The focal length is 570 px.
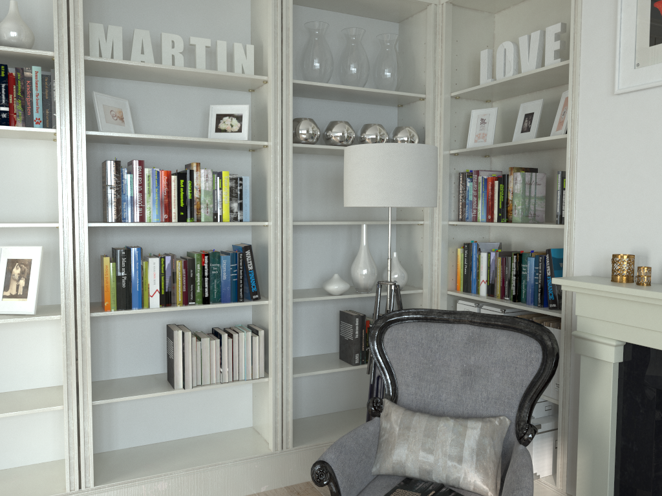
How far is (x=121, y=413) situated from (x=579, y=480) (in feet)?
7.24

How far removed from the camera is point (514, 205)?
9.76 ft

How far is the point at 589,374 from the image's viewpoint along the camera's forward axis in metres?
2.26

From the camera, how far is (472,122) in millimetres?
3243

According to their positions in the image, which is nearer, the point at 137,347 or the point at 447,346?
the point at 447,346

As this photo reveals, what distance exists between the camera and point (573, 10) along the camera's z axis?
8.07 ft

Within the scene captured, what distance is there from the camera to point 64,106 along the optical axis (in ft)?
8.04

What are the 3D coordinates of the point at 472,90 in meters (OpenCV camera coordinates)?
(0.77, -0.86, 3.12)

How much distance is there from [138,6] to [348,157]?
1389 mm

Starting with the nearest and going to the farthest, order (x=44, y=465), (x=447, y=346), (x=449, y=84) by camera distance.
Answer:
1. (x=447, y=346)
2. (x=44, y=465)
3. (x=449, y=84)

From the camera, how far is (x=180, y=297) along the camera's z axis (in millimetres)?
2794

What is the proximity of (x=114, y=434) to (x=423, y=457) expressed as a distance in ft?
5.60

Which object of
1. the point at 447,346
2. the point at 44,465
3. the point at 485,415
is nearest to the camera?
the point at 485,415

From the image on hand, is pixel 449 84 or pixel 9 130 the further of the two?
pixel 449 84

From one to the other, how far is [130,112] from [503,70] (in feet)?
6.39

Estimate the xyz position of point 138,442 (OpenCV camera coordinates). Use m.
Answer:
(-1.02, 1.03, 3.04)

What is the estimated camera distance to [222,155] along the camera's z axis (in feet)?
10.3

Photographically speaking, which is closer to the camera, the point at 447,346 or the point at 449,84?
the point at 447,346

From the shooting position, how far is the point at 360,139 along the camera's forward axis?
3.22 metres

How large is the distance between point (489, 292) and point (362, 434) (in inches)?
50.0

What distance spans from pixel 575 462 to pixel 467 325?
0.80 meters

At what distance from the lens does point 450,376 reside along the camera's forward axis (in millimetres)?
2341

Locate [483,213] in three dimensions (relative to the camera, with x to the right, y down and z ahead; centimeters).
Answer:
(85, -19, 319)
